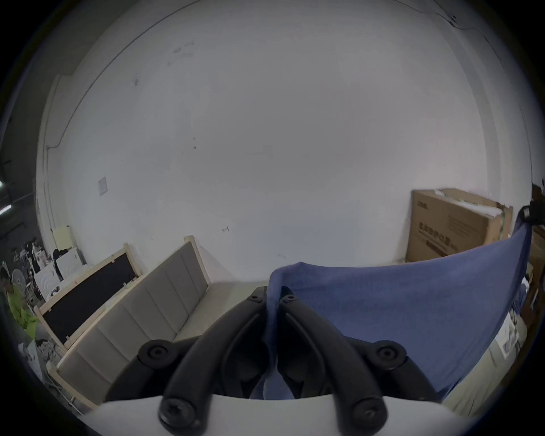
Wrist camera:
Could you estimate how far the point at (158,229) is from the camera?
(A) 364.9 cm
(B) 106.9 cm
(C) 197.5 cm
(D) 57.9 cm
B
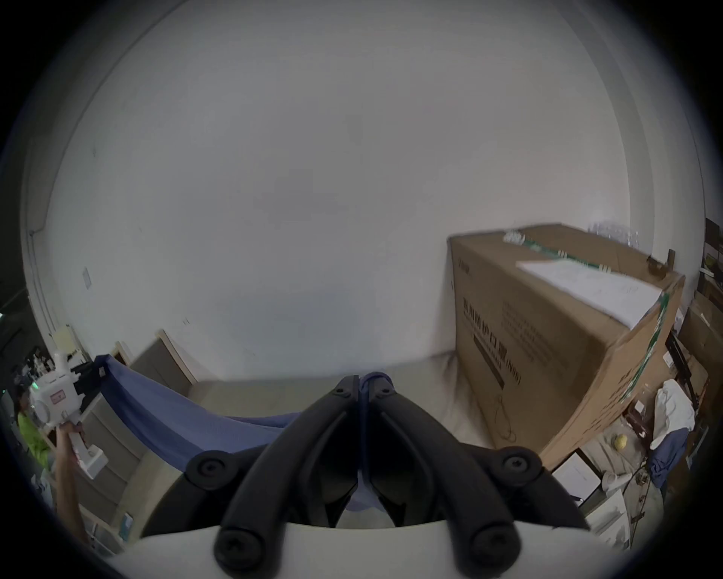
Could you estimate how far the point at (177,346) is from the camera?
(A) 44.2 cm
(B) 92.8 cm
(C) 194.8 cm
B
